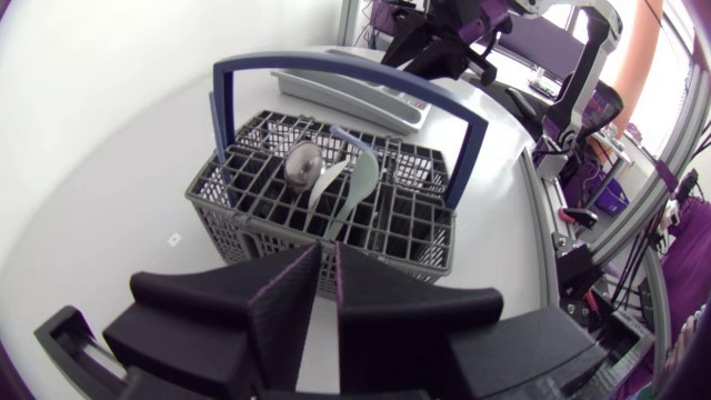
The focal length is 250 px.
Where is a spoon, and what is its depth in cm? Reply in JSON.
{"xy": [302, 167], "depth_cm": 19.6}
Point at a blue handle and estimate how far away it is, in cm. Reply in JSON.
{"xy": [356, 76], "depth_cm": 15.3}
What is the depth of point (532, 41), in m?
1.20
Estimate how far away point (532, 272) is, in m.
0.29
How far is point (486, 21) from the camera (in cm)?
22.4
